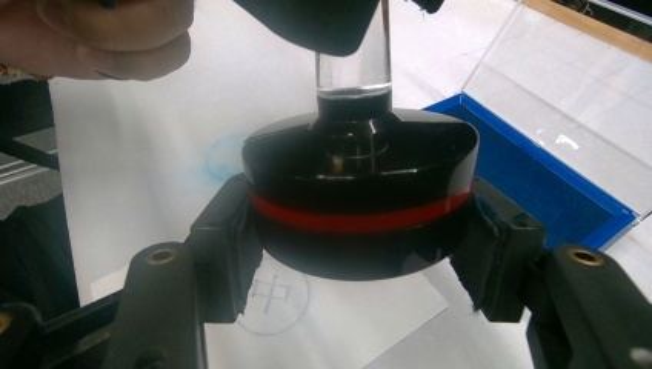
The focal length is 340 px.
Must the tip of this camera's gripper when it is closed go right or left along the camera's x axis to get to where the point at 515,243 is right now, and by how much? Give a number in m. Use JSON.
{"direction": "right", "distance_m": 0.032}

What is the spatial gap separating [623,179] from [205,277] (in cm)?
27.4

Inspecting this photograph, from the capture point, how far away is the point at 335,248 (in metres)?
0.072

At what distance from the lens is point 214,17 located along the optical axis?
1.155 ft

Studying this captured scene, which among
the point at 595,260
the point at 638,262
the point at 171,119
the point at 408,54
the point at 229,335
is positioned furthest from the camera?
the point at 408,54

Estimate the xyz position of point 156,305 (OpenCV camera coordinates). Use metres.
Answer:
(-0.028, 0.020, 0.055)

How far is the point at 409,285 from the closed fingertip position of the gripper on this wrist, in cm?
8.2

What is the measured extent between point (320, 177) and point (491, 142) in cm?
19.0

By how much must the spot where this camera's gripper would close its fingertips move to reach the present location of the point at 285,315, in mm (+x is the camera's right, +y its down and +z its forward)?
(-28, 56, 47)

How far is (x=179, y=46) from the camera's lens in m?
0.143

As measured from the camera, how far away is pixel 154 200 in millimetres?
201

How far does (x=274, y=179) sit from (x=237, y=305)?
1.15 inches

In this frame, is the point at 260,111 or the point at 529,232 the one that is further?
the point at 260,111

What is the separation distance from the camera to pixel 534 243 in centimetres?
7.1

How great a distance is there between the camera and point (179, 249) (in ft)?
0.227

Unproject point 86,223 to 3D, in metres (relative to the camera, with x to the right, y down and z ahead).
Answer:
(-0.136, 0.022, 0.190)

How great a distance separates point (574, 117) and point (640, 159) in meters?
0.052

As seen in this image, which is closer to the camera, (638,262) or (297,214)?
(297,214)

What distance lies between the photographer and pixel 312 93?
274 millimetres

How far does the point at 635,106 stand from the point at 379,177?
329 millimetres

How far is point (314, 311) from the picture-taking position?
0.530 ft

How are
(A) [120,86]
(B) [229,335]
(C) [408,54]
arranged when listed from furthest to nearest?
(C) [408,54] > (A) [120,86] > (B) [229,335]

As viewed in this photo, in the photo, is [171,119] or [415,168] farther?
[171,119]

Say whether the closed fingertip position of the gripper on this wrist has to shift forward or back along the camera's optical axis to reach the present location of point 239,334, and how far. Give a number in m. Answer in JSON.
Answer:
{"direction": "forward", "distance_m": 0.041}

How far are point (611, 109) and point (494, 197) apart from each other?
278 millimetres

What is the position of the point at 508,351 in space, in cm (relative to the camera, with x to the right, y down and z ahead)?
(8.4, 7.7, 15.3)

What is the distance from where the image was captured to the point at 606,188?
218 millimetres
